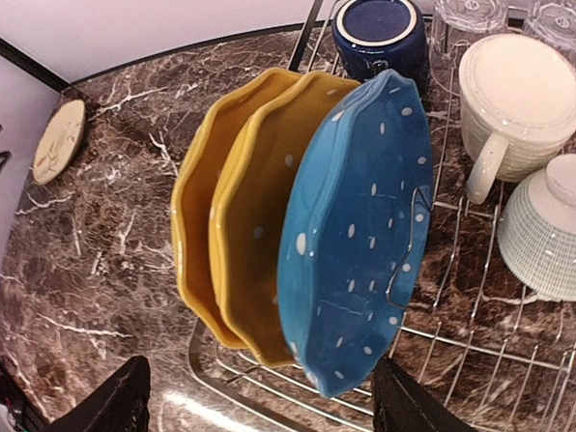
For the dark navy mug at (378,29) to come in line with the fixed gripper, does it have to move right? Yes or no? No.
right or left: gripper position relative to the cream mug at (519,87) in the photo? Left.
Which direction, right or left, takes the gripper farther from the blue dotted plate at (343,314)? Left.
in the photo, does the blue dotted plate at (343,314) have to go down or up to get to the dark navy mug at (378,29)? Up.
